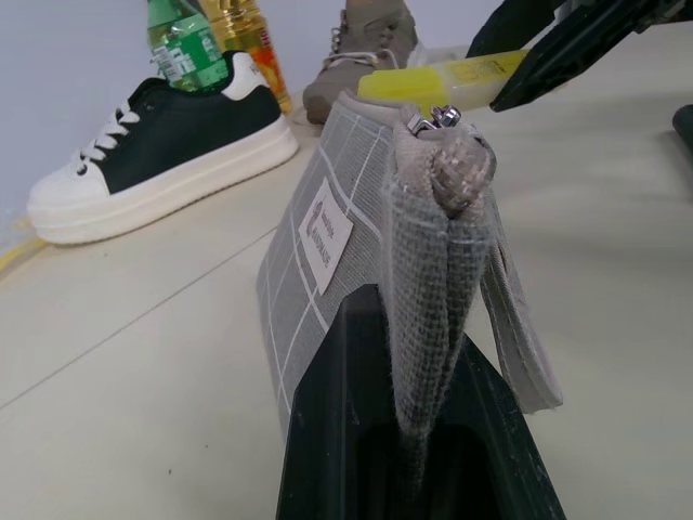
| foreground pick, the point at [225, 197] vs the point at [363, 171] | The point at [363, 171] |
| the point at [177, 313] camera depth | 26.2 cm |
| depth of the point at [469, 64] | 20.1 cm |
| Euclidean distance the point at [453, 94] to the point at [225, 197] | 27.1 cm |
